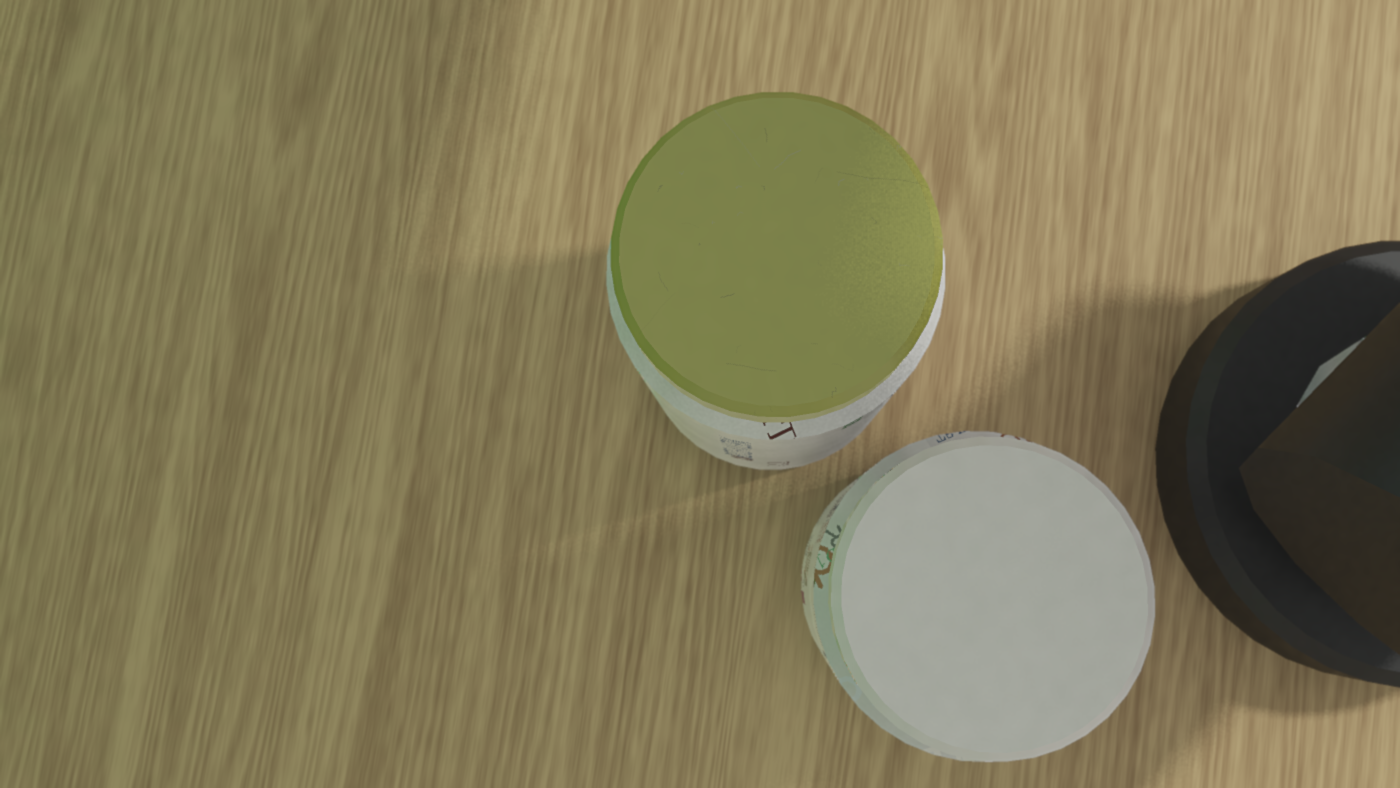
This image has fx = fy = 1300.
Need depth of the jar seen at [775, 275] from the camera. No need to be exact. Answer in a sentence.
From the lens, the jar seen at [775, 275] is about 26 cm away.
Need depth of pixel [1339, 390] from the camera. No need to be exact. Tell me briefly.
From the lens, pixel [1339, 390] is about 27 cm away.
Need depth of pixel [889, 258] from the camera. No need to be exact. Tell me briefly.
From the lens, pixel [889, 258] is about 26 cm away.
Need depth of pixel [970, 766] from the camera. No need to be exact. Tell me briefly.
From the lens, pixel [970, 766] is about 37 cm away.
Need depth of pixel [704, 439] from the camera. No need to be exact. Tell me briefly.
From the lens, pixel [704, 439] is about 32 cm away.
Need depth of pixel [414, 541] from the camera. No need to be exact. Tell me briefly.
From the lens, pixel [414, 541] is about 38 cm away.
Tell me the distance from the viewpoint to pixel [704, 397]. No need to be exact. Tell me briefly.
The picture puts pixel [704, 397] at a depth of 26 cm.
